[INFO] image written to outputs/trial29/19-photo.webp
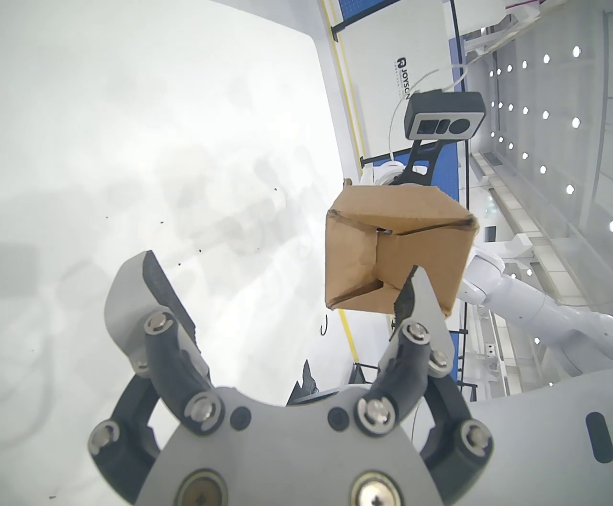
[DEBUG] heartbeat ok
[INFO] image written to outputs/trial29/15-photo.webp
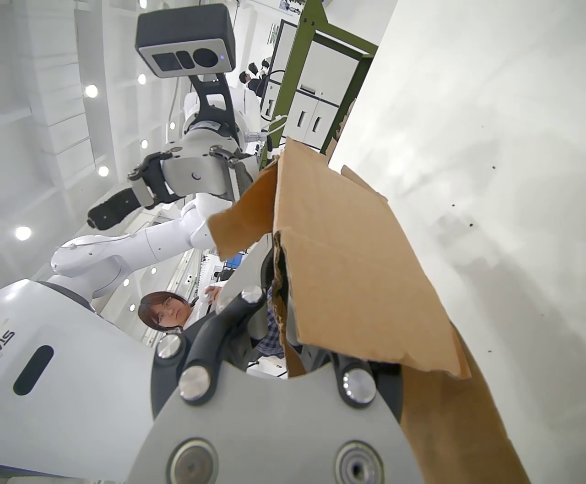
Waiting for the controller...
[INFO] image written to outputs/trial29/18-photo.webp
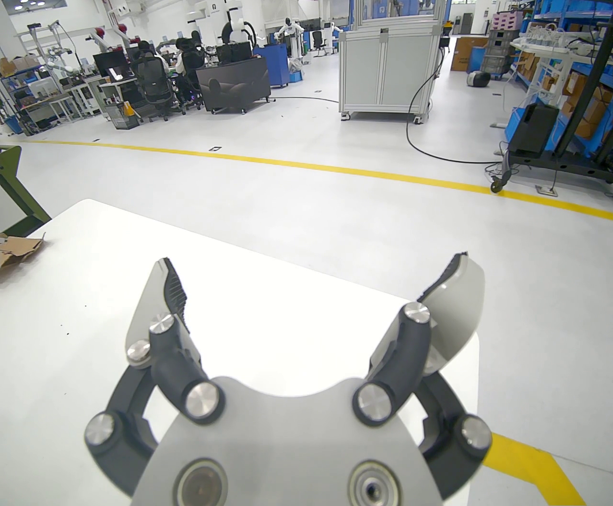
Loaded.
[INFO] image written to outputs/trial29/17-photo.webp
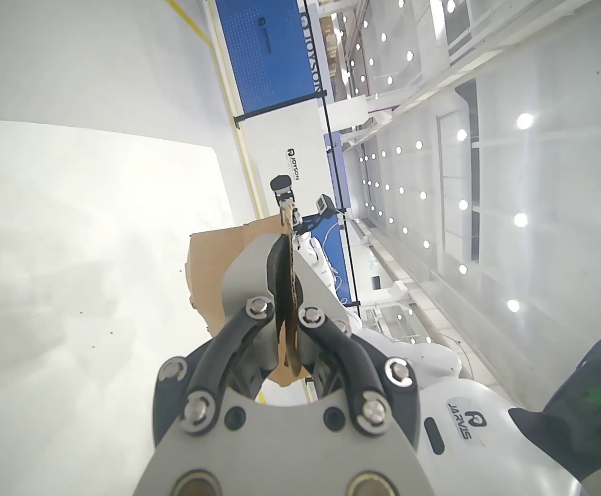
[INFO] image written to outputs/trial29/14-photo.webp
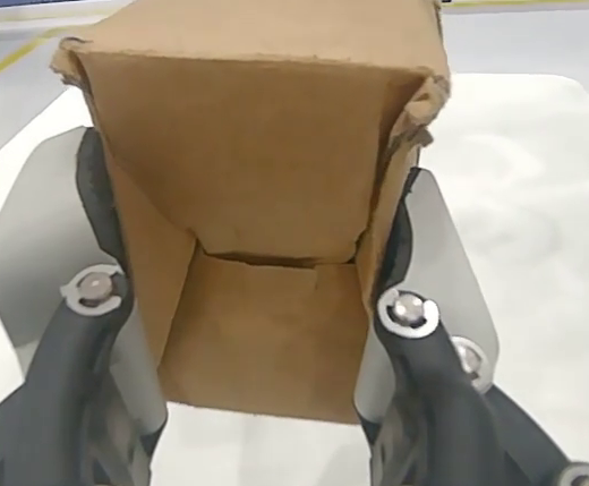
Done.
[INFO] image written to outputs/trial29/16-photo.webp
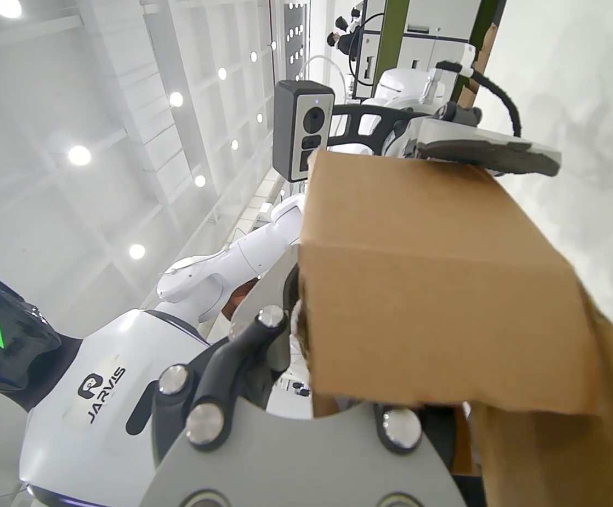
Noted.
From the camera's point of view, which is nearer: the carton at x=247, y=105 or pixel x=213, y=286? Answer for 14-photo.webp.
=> the carton at x=247, y=105
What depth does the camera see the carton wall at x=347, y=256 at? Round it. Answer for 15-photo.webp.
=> ~4in
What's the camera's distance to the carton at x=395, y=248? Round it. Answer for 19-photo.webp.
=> ~6in
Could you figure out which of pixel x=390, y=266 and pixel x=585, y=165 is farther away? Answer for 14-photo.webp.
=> pixel x=585, y=165
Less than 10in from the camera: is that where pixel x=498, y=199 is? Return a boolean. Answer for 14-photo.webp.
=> false
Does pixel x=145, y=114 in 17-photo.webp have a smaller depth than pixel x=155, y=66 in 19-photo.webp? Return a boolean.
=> false
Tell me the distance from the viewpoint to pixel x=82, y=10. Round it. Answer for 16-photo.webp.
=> ~116in
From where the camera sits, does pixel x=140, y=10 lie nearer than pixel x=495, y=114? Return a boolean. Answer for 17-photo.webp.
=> true
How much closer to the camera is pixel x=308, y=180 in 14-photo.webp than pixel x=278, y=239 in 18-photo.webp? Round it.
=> 48in
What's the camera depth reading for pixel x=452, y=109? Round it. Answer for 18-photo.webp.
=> ~109in
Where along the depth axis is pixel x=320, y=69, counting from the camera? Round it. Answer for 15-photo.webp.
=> ~38in
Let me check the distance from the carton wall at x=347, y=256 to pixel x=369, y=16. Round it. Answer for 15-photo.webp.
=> ~107in
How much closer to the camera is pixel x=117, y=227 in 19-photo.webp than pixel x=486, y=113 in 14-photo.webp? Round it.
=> 13in
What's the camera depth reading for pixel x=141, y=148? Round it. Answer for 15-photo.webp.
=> ~188in
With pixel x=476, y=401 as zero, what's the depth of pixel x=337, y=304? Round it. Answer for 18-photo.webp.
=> ~4in
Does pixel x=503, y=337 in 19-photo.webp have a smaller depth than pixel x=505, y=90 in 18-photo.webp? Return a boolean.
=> false
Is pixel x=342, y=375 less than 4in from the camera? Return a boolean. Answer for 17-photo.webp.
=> true
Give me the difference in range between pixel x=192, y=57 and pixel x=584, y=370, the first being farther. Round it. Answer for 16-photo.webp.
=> ~160in
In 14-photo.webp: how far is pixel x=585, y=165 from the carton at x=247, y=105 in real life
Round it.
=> ~17in
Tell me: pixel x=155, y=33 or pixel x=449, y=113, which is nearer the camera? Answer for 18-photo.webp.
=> pixel x=449, y=113
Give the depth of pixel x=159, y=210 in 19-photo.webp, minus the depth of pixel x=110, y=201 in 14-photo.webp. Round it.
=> 5in
